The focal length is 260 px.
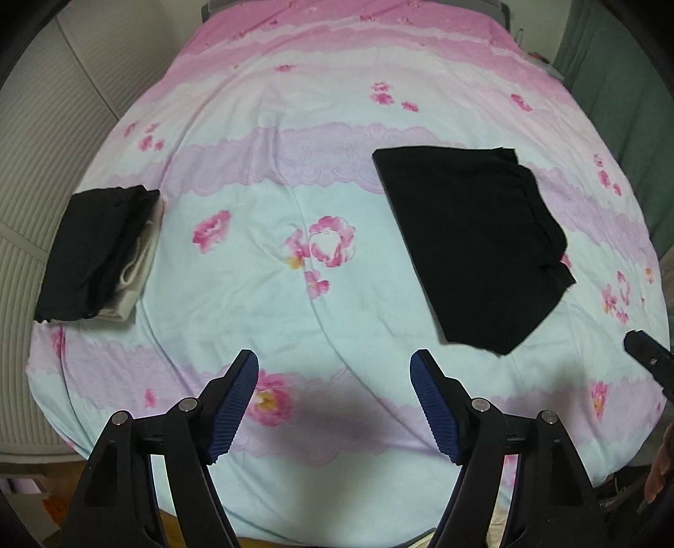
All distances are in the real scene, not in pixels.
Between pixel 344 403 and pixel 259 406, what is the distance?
10.5 cm

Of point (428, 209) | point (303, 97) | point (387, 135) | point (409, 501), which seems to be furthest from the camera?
point (303, 97)

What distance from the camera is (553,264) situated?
28.4cm

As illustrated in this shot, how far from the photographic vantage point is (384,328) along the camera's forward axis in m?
0.295

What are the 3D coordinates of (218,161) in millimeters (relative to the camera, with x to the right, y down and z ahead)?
(-204, -221, 386)

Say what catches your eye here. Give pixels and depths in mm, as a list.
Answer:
- black pants [467,240]: 296 mm
- floral bedspread [268,261]: 323 mm

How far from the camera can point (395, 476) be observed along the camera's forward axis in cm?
23.0

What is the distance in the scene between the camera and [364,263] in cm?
31.4

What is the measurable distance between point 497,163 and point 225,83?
627mm

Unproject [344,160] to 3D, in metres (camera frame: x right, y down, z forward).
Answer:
(0.015, -0.189, 0.358)

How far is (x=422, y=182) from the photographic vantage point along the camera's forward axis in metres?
0.330

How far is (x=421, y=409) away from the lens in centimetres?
26.4

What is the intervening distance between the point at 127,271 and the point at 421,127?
534 mm

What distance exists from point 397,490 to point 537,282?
31.9 cm

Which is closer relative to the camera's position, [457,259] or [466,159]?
[457,259]

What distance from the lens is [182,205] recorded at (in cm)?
37.1

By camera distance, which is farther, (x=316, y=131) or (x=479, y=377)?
(x=316, y=131)

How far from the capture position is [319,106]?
38.8cm
